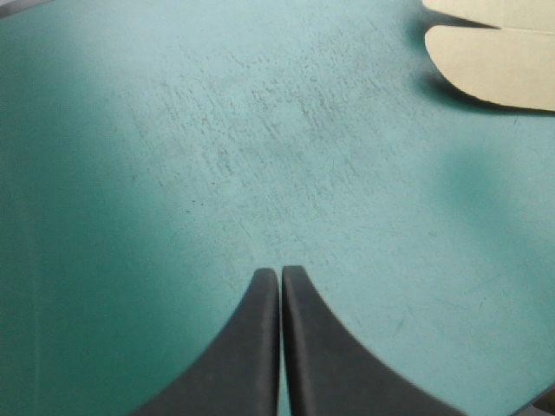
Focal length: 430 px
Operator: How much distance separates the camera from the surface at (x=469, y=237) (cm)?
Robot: I'd estimate 43.3 centimeters.
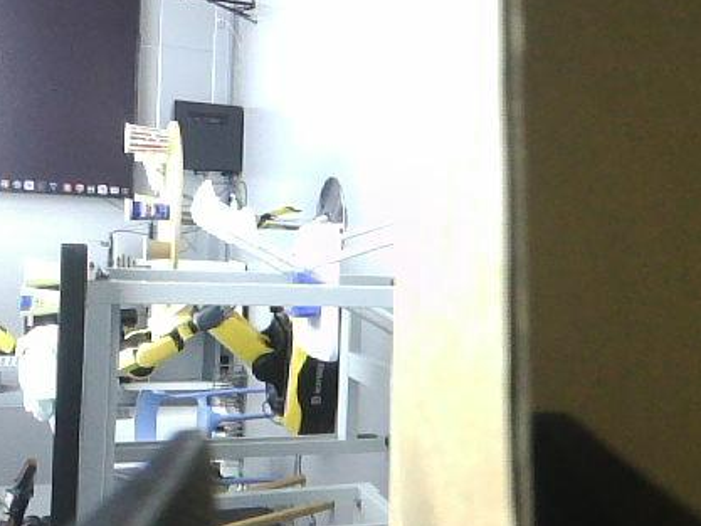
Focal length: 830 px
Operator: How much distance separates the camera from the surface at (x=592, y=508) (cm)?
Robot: I'd estimate 9.1 centimeters.
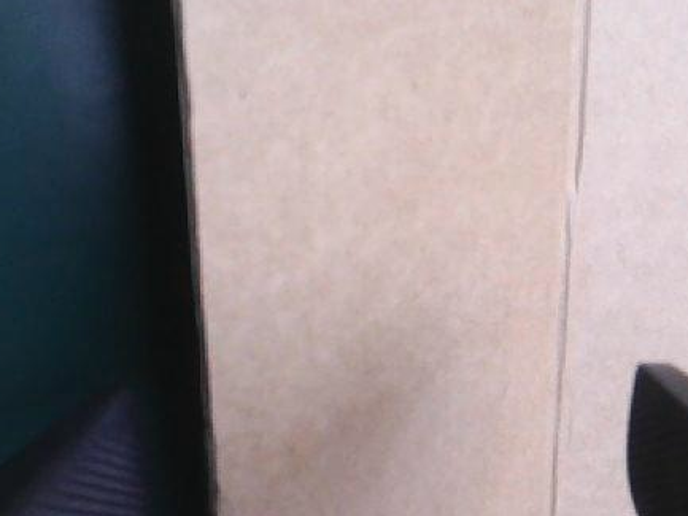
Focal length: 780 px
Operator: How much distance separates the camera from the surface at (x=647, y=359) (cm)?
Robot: I'd estimate 19.3 centimeters.
